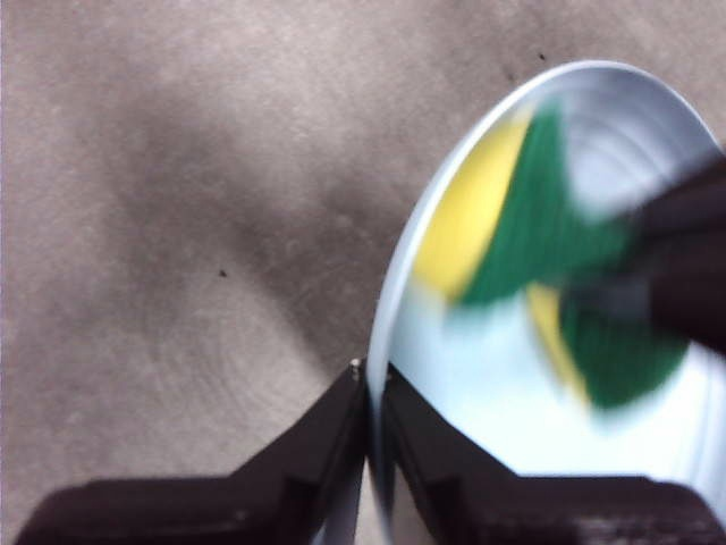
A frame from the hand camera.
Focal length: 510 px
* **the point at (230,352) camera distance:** 9.6in
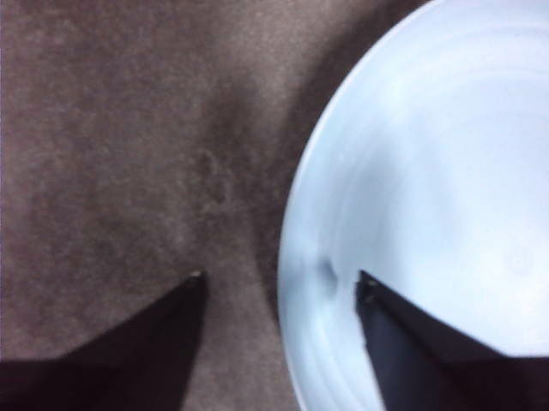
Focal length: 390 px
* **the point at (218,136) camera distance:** 5.5in
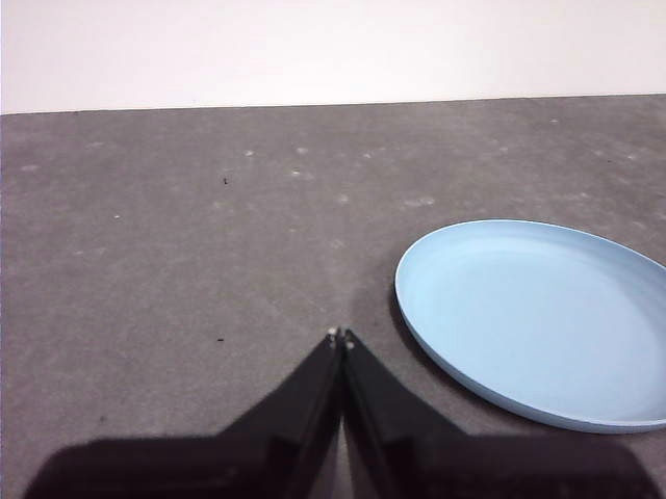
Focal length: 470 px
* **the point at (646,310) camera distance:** 12.7in
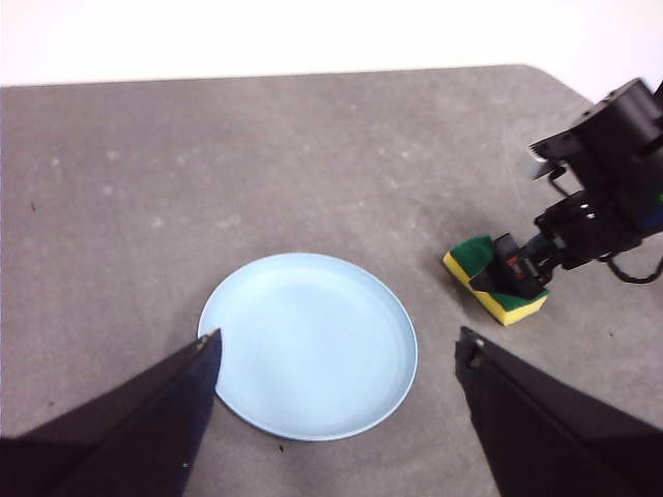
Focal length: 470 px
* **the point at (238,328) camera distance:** 17.4in
